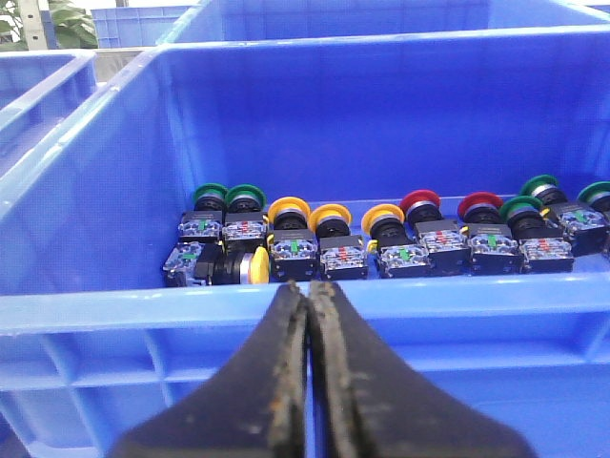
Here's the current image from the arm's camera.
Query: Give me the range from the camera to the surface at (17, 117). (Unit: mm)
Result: 273 mm
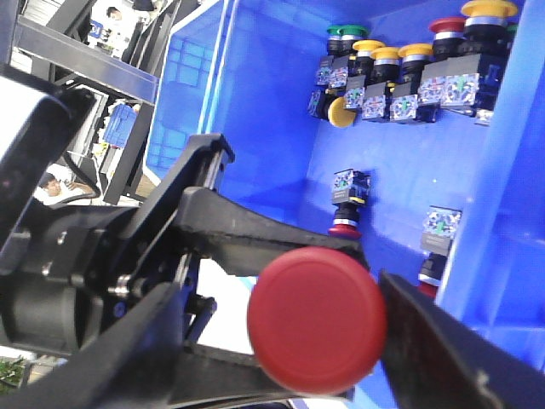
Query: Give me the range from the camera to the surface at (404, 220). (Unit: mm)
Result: 397 mm
